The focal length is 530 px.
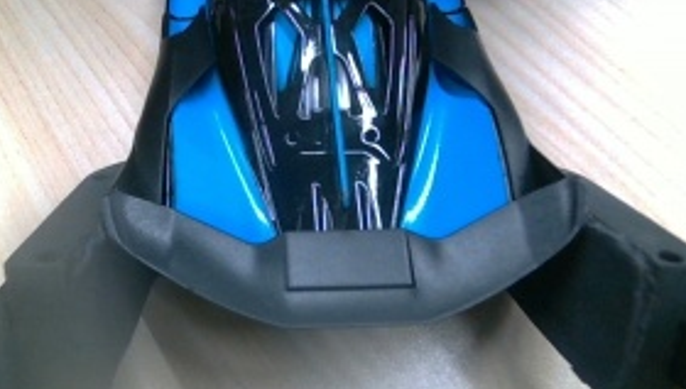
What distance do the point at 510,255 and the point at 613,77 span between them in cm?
8.8

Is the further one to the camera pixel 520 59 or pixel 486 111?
pixel 520 59

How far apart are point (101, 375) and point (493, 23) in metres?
0.121

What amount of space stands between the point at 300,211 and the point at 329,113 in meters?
0.019

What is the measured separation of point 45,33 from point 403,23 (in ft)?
0.306

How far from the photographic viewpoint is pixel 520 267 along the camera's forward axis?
68mm

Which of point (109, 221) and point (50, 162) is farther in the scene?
point (50, 162)

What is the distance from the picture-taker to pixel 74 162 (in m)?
0.111

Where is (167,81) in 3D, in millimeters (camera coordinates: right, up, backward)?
(-27, 18, -80)

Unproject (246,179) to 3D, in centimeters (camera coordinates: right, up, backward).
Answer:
(-1.5, 0.2, -8.4)

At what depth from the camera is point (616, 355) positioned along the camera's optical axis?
72 millimetres

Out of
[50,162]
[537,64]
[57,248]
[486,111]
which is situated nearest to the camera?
[57,248]

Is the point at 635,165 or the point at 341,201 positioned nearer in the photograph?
the point at 341,201

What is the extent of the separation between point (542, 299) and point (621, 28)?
9.3 centimetres

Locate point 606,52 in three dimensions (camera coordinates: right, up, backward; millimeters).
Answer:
(65, 36, -139)

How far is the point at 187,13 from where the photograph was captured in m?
0.093

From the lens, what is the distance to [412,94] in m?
0.092

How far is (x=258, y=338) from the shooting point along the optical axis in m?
0.099

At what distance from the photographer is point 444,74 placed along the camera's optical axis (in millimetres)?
94

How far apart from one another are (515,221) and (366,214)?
0.070 feet

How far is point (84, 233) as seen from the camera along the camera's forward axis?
0.218ft

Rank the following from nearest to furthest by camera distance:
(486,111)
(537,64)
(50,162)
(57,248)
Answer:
(57,248), (486,111), (50,162), (537,64)

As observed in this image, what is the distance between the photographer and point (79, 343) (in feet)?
0.218
